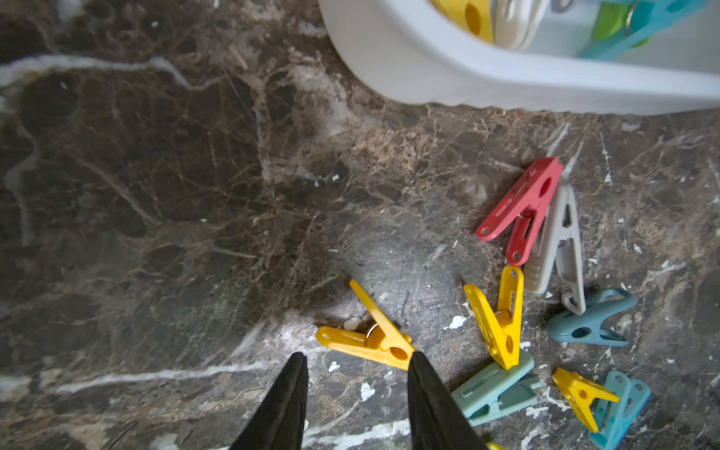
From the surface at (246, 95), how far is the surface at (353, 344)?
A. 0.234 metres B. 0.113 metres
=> B. 0.113 metres
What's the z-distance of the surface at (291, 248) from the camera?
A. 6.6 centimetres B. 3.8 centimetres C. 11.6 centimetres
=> C. 11.6 centimetres
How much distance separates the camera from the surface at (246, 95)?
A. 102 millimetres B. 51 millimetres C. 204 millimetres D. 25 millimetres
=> A. 102 millimetres
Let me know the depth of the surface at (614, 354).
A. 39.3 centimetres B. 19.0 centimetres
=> B. 19.0 centimetres
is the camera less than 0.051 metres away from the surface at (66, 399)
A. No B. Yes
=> A. No
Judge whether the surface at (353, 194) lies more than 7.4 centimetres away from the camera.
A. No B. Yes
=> B. Yes
